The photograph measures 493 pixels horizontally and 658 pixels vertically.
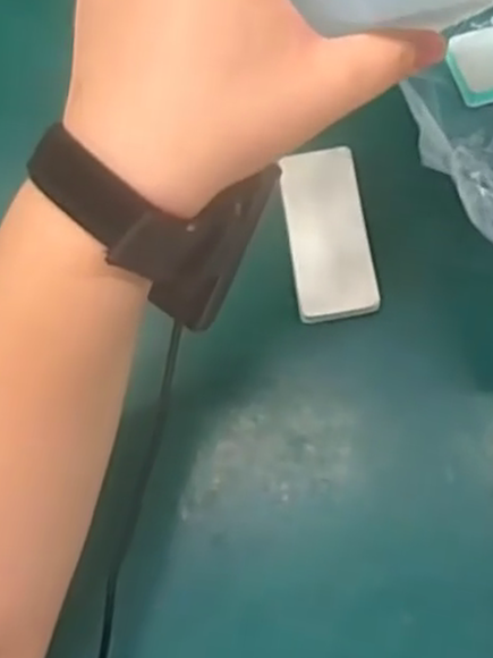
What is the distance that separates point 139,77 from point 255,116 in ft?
0.13

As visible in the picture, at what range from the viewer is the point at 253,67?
0.27 m

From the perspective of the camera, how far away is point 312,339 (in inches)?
17.36

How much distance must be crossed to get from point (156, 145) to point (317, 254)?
0.597ft

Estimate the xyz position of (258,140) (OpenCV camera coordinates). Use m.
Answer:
(0.004, -0.062, 0.278)

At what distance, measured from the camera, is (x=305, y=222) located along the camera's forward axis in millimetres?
442

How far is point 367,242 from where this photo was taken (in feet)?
1.44

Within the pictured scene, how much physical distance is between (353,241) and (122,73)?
194 millimetres

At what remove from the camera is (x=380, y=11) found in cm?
27.3

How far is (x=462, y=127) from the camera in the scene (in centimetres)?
43.9

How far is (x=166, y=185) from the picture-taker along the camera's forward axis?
273 mm

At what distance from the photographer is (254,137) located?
0.909 feet

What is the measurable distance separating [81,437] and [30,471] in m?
0.02

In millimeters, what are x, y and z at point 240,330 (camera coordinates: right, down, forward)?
(-2, 0, 438)

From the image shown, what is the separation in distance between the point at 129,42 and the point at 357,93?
0.08 m

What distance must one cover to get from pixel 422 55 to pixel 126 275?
0.14 metres

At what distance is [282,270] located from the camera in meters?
0.44

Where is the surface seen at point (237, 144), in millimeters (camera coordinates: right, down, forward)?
(-3, -60, 276)
